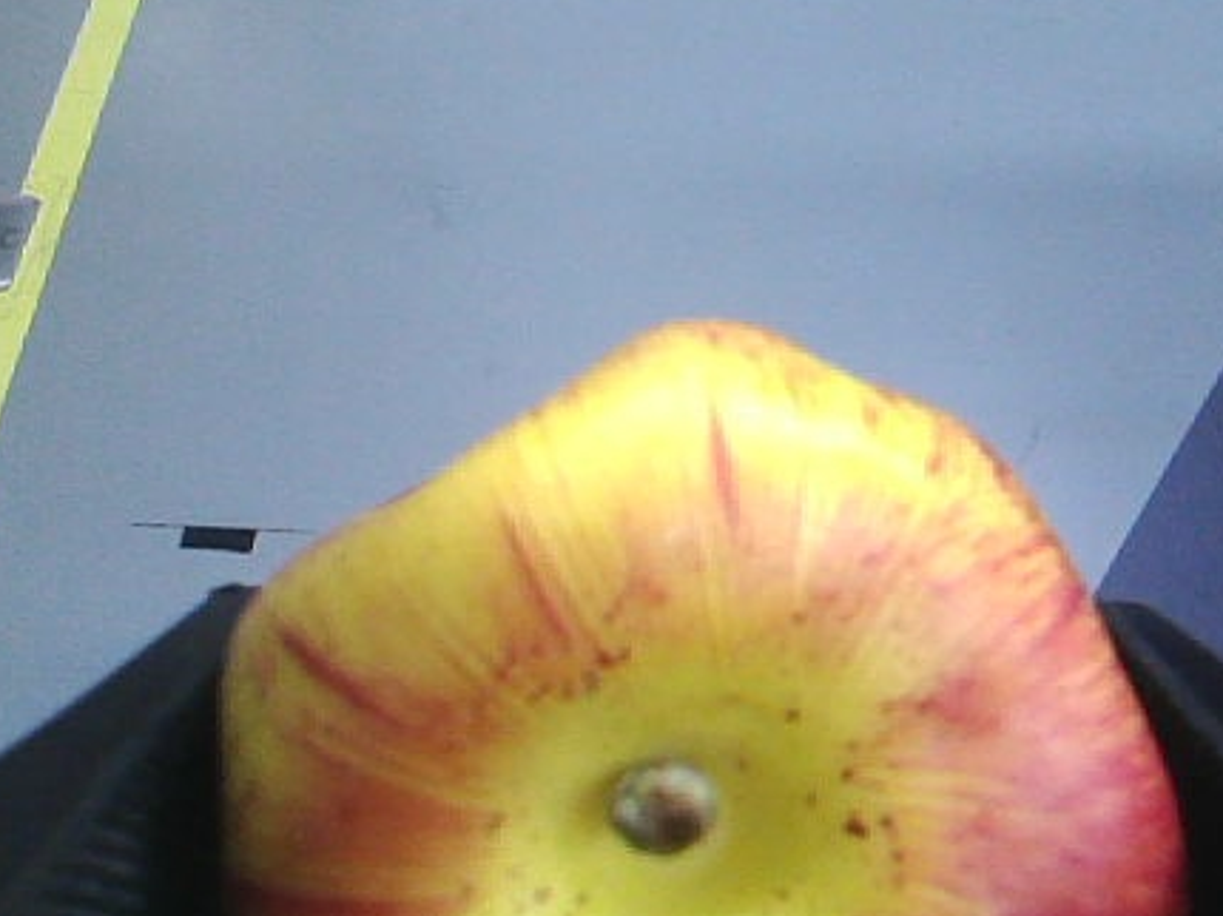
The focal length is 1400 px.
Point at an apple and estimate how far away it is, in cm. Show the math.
Pixel: (703, 732)
Endpoints: (223, 696), (1133, 696)
Size in pixels = 1133 - 223 = 910 px
Real size ≈ 6.2 cm
Distance = focal length · real size / size in pixels = 1400 · 6.2 / 910 = 9.5 cm
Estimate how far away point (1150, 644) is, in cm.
10.6
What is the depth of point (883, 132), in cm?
148.3
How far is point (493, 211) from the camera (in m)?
1.426
